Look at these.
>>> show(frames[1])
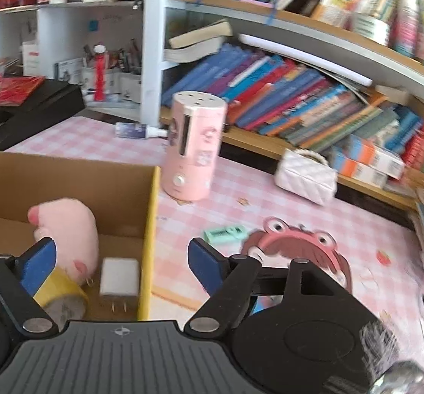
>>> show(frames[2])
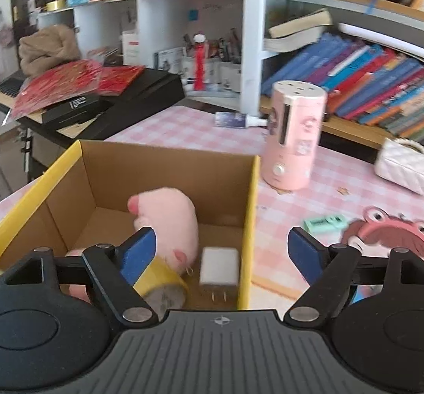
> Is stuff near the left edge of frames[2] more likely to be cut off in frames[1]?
yes
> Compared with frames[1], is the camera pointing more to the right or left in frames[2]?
left
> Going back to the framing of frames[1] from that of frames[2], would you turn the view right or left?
right
